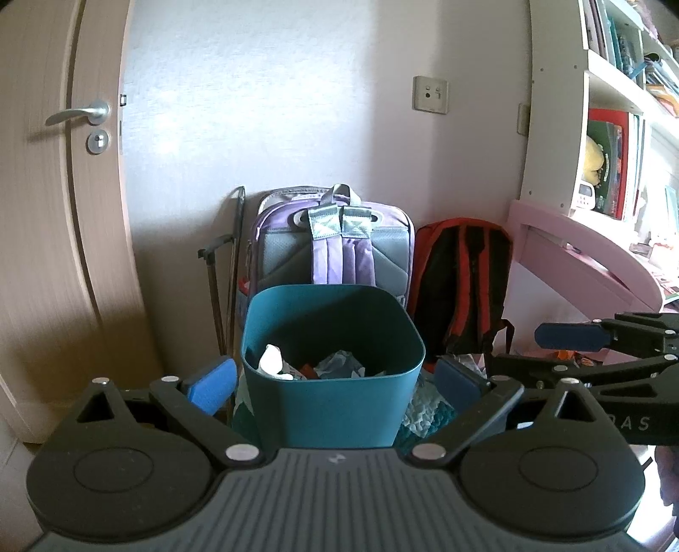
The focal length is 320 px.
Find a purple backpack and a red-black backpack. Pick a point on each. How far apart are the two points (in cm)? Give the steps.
Purple backpack: at (310, 234), depth ≈ 53.3 cm
Red-black backpack: at (463, 257), depth ≈ 71.9 cm
Offset across the image ≈ 35.1 cm
Depth offset = 71.9 - 53.3 = 18.6 cm
Distance = √(offset across the image² + depth offset²) = √(35.1² + 18.6²) = 39.7 cm
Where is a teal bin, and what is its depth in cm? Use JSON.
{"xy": [310, 322], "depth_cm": 54.4}
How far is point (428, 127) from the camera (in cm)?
66.0
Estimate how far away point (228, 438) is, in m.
0.063
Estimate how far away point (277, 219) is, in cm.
51.8
